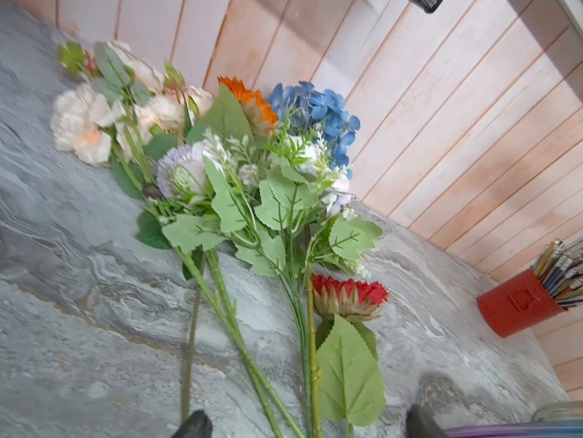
Question: If this photo were flipped upside down, would the red flower at x=349, y=298 appear above the leaf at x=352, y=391?
Answer: No.

Question: Would a rule saying the gripper must be to the left of the leaf, in the camera's view, be satisfied?
Answer: Yes.

